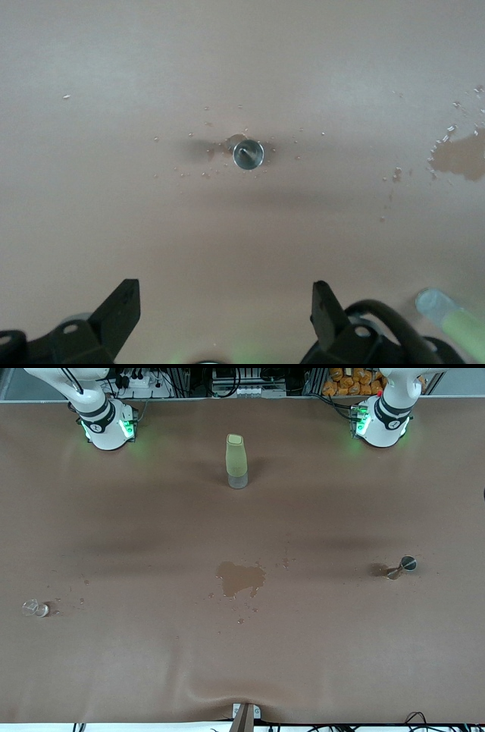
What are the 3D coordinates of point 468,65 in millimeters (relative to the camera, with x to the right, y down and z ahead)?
(459, -245, 597)

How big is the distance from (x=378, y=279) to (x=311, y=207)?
10.46 inches

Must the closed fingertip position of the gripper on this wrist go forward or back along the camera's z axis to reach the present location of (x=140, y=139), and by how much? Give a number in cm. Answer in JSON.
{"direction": "forward", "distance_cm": 36.4}

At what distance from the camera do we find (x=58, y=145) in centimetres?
50.9

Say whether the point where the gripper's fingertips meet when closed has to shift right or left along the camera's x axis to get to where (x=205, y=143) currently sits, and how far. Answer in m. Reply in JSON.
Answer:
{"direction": "left", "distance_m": 0.062}

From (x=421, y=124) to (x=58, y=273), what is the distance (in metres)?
0.798

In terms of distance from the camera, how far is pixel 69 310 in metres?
0.593

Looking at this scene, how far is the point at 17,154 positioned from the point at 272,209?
472mm

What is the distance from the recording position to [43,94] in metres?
0.485

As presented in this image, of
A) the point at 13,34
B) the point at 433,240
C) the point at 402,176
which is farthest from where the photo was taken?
the point at 433,240

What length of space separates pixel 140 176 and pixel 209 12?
1.022ft

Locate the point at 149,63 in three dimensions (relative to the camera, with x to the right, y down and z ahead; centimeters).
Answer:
(-16.2, -20.8, 49.9)

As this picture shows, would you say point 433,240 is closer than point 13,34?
No

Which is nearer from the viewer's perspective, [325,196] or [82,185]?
[82,185]

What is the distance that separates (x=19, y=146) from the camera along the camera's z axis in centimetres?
49.9

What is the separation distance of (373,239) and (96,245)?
59.1 cm

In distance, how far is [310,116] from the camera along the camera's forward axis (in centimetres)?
56.9

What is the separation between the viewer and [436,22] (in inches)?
22.16

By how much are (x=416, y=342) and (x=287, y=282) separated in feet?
1.915

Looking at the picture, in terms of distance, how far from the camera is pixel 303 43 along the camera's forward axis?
53.2 cm

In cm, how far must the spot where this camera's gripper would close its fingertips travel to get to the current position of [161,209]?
43.1

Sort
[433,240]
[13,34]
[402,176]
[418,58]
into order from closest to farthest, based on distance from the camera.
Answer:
1. [13,34]
2. [418,58]
3. [402,176]
4. [433,240]

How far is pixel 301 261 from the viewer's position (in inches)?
25.58

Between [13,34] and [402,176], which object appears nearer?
[13,34]

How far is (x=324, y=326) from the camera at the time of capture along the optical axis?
12.8 cm

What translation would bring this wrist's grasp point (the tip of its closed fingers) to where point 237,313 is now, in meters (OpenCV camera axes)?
(-0.007, 0.226, 0.494)

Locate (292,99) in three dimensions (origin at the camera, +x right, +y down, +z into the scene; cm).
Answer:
(9.1, -16.2, 55.5)
